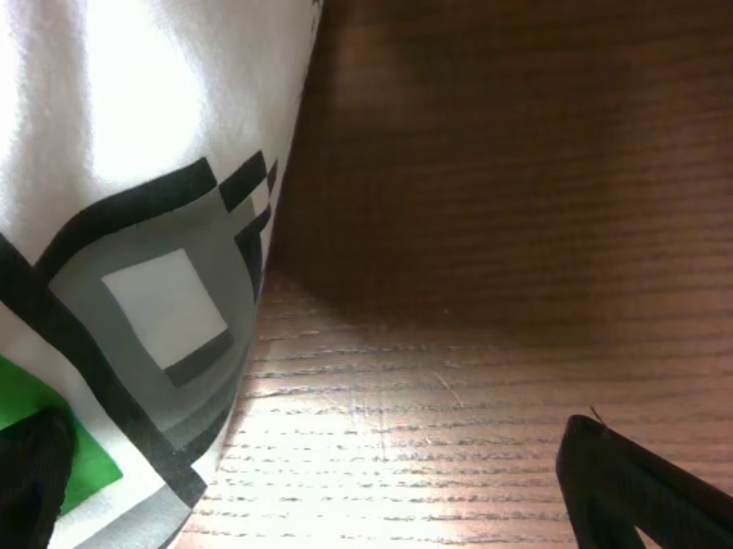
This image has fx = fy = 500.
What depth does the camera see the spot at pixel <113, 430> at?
approximately 9.4 cm
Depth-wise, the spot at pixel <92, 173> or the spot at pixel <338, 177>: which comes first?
the spot at pixel <92, 173>
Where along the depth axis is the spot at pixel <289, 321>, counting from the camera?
approximately 13.0 cm
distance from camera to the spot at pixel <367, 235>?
approximately 12.9 cm
